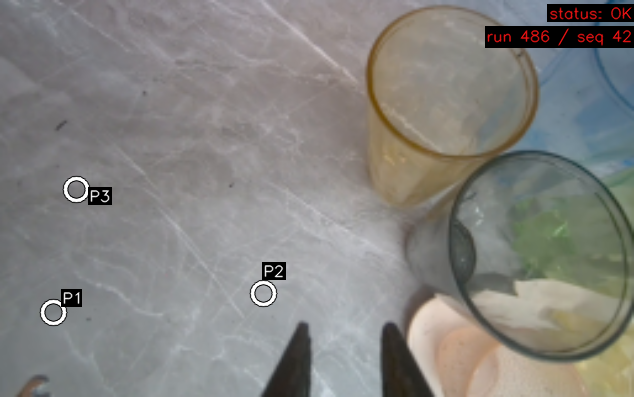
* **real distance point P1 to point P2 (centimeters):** 17.0
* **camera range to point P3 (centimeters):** 29.1
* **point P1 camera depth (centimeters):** 27.4
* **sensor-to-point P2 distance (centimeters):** 26.3
